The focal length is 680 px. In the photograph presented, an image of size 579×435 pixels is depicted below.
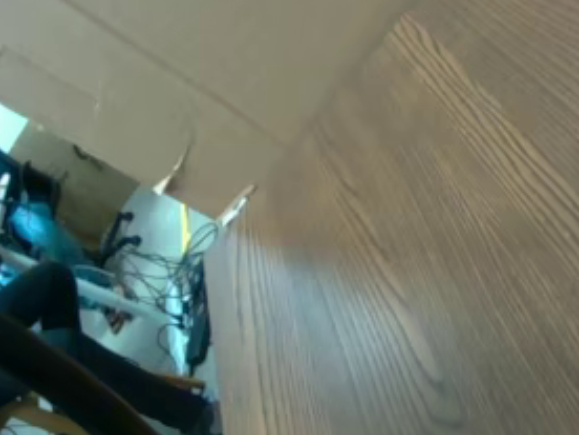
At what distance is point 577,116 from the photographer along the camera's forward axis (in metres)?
0.52

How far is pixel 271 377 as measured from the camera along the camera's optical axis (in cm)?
69.5

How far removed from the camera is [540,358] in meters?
0.44

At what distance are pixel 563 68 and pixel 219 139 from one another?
461 mm

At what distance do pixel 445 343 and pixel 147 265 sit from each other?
3376mm

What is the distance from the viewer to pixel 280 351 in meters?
0.70

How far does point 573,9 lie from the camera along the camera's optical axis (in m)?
0.58

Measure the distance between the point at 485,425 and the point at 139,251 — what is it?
144.95 inches

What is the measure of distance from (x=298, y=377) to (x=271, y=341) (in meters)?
0.08

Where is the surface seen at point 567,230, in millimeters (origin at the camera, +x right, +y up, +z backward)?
(199, -9, -475)

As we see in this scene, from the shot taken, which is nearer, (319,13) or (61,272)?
(319,13)

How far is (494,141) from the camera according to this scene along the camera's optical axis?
0.58 metres

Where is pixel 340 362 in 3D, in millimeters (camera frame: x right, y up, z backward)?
(48, -132, -613)

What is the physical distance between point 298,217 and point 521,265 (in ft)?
1.14

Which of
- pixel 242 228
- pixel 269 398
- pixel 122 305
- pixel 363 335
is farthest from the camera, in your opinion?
pixel 122 305

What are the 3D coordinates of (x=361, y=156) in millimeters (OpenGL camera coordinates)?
(81, 66, -753)

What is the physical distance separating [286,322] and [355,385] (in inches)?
5.98

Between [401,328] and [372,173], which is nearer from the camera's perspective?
[401,328]

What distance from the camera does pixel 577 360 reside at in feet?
1.38

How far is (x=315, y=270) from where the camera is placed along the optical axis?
0.72 m

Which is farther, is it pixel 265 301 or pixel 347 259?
pixel 265 301

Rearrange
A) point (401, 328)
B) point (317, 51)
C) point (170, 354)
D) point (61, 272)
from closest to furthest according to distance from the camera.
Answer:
point (401, 328), point (317, 51), point (61, 272), point (170, 354)

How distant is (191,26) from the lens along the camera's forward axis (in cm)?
80.6
